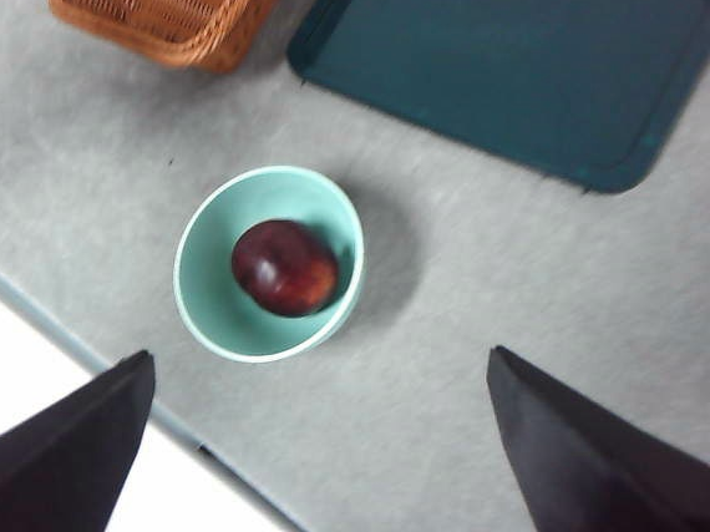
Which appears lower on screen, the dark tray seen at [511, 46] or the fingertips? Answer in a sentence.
In the picture, the fingertips appear lower than the dark tray seen at [511, 46].
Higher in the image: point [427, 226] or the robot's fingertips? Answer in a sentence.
Point [427, 226] is higher in the image.
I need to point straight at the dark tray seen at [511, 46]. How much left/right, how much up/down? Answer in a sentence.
That's 0.127 m right and 0.051 m up.
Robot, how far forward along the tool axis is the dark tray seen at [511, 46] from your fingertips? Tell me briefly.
0.293 m more.
